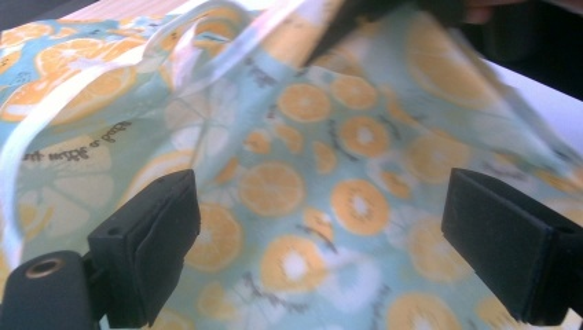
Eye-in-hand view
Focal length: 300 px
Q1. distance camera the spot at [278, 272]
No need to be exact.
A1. That's 8 inches.

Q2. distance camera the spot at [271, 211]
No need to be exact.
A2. That's 9 inches.

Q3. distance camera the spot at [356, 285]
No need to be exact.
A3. That's 8 inches.

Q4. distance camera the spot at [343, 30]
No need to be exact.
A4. That's 6 inches.

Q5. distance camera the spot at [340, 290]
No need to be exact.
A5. That's 8 inches.

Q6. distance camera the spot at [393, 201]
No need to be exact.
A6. That's 9 inches.

